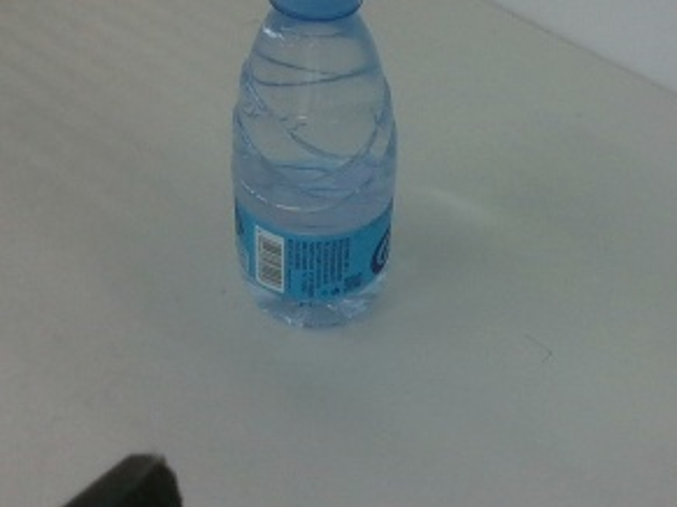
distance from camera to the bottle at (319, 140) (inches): 15.1
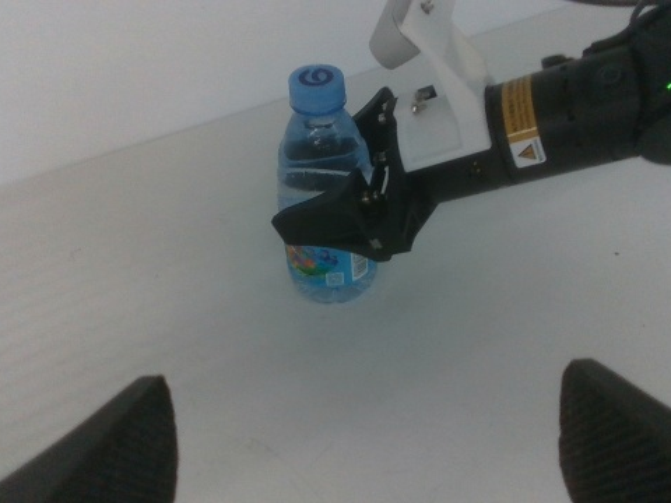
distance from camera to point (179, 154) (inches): 24.5
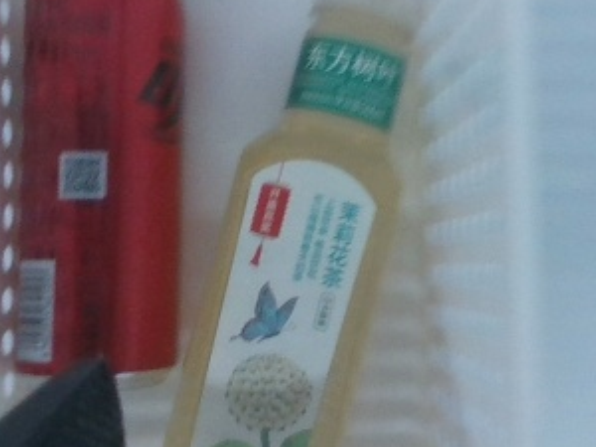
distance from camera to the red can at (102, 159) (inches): 12.2
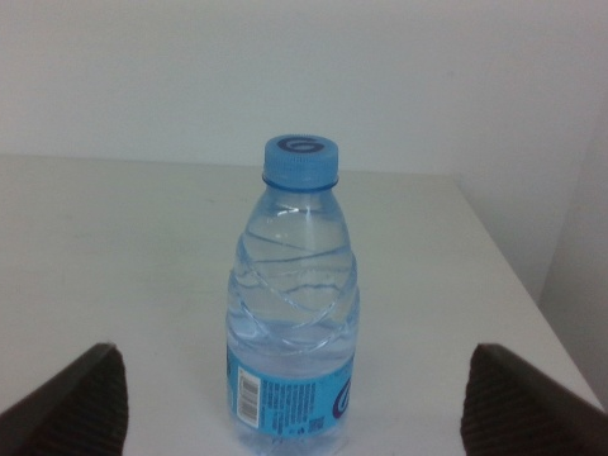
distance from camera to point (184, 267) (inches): 17.6
